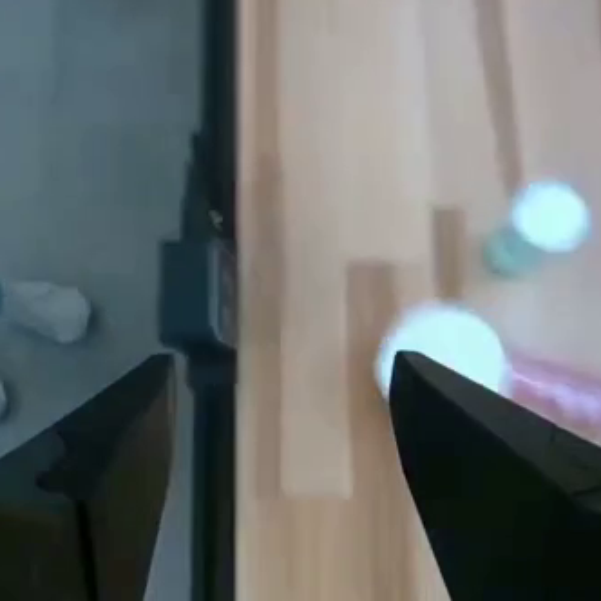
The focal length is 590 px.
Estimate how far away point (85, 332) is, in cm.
117.8
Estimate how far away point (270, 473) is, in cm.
28.0
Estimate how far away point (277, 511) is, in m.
0.276
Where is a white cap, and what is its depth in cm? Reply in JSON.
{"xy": [437, 330], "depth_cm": 21.5}
